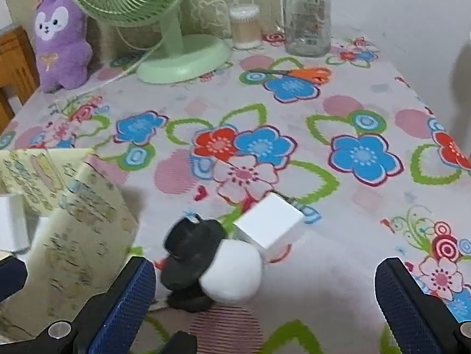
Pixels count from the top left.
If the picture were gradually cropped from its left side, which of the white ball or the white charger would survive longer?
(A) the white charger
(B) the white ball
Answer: B
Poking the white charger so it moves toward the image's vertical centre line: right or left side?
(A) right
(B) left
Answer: B
